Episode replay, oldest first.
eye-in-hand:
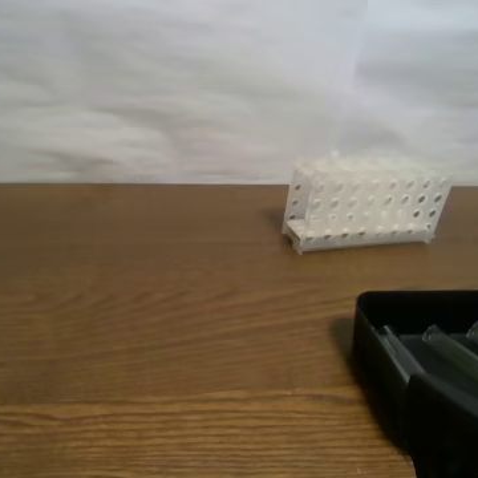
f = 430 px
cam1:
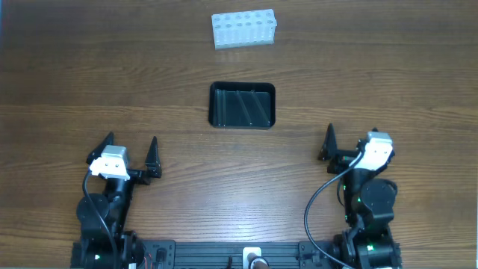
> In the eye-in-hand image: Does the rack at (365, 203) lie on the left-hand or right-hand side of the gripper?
Right
